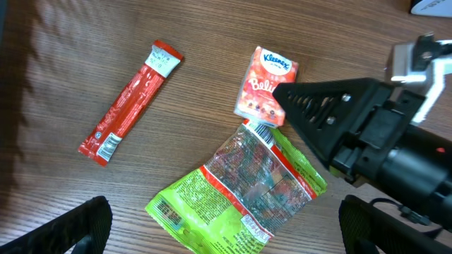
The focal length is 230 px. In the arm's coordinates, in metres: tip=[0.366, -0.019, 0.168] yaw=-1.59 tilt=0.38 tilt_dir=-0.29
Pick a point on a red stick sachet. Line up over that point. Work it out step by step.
Red stick sachet: at (97, 147)
Where the gripper would land: (209, 142)
Gap right in the image ≈ -0.124 m
Gap up in the image ≈ -0.003 m
Image right, in the arm's axes = (cos(yaw), sin(yaw)) = (cos(-1.59), sin(-1.59)) = (-0.019, -1.000)
Image up, in the arm's axes = (-sin(yaw), cos(yaw)) = (1.000, -0.019)
Move = gap right · image right + gap up · image up = -0.124 · (-0.019, -1.000) + (-0.003) · (1.000, -0.019) = (-0.001, 0.124) m
New position = tip + move = (0.366, -0.019) + (-0.001, 0.124) = (0.365, 0.105) m
Length of the move = √((-0.001)² + 0.124²) = 0.124 m
Lined up already (within 0.02 m)? 0.124 ≥ 0.02, so no
